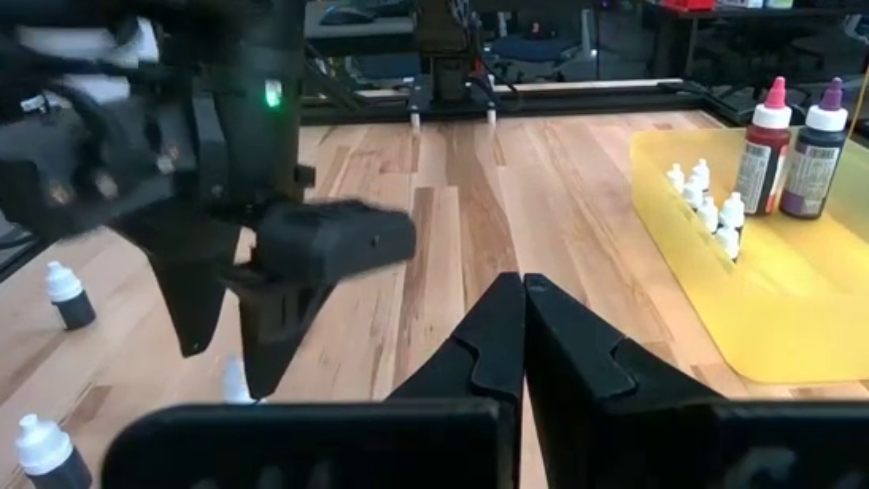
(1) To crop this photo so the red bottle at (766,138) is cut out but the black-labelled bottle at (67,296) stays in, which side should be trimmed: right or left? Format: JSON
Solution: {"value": "right"}
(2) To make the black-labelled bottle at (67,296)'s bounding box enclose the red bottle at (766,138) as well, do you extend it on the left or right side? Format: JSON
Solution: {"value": "right"}
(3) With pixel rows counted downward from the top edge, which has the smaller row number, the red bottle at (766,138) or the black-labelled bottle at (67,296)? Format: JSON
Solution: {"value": "the red bottle"}
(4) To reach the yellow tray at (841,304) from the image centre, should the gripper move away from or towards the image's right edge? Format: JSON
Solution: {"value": "towards"}
